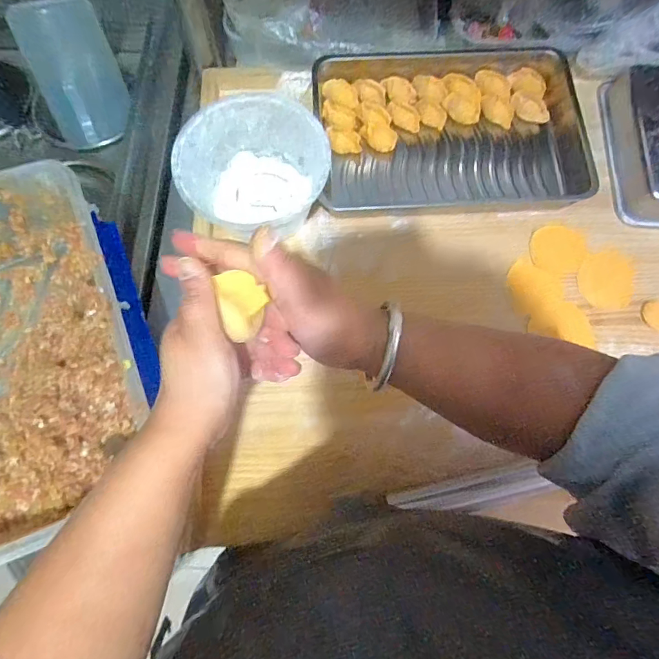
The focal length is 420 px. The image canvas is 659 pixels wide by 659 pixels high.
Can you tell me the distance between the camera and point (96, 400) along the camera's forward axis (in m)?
0.450

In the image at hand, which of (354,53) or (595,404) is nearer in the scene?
(595,404)

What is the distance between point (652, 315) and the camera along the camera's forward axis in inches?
19.23

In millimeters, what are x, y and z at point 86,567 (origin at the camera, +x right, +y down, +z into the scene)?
(-121, 118, 207)

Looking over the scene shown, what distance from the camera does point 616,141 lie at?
55.2 cm

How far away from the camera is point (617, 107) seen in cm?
56.0

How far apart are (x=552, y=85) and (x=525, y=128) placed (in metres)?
0.066

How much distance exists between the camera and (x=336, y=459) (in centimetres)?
45.4

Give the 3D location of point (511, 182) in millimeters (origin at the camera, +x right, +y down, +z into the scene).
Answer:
(238, -193, 544)

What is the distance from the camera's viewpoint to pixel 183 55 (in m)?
0.609

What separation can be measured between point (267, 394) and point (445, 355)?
23.4 cm

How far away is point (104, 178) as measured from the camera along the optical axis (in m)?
0.588

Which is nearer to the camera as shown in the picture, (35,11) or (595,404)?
(595,404)

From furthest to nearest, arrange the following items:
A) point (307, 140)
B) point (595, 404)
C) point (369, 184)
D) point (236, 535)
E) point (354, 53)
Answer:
point (354, 53)
point (369, 184)
point (307, 140)
point (236, 535)
point (595, 404)

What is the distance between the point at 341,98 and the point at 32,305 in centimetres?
47.8

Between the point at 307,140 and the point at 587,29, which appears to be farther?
the point at 587,29

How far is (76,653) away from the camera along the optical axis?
19.7 cm

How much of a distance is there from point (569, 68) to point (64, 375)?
0.746m

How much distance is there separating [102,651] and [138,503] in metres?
0.069

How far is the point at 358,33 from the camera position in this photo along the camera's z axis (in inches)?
25.90

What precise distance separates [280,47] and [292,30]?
2.7cm

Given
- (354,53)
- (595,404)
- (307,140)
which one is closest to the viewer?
(595,404)

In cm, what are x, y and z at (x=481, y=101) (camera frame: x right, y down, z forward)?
(20.6, -31.0, 56.4)
